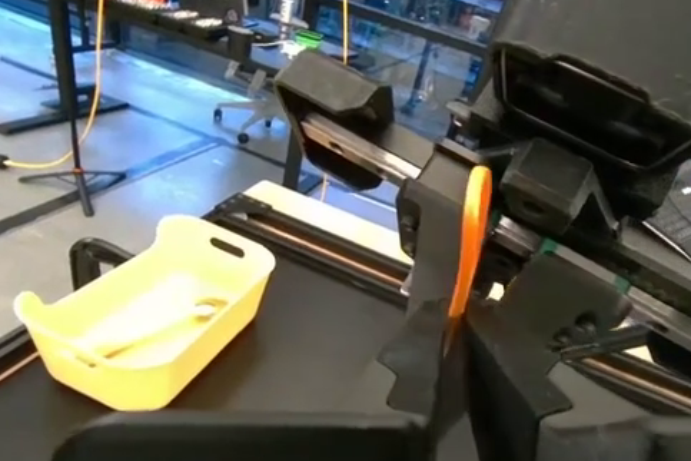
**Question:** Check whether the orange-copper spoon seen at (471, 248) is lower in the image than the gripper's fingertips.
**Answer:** No

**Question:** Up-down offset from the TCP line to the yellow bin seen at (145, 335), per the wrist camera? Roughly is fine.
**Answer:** 19cm down

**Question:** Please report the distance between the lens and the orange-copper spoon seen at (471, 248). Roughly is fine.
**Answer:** Approx. 10cm

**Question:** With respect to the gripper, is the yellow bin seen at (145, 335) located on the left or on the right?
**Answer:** Left

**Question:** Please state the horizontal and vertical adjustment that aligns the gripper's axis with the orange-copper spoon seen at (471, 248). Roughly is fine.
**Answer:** 0cm right and 2cm up

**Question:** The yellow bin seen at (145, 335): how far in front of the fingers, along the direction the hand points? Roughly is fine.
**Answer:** Approx. 30cm

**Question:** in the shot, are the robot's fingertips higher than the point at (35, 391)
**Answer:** Yes

